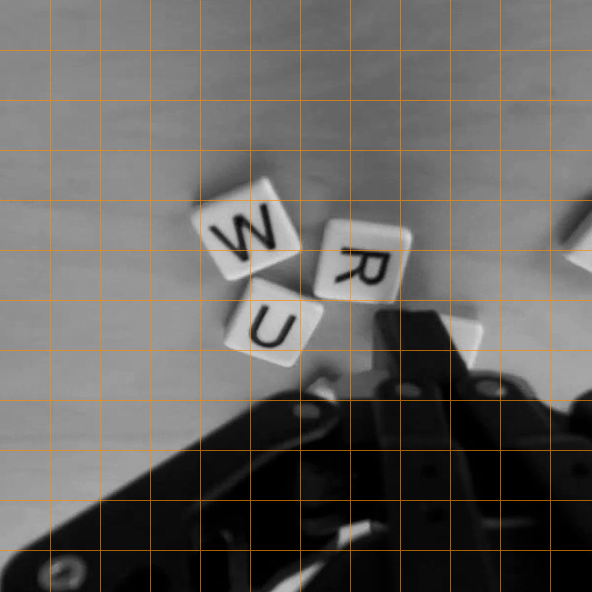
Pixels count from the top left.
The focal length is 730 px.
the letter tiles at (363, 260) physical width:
1.9 centimetres
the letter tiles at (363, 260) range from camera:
15.9 centimetres
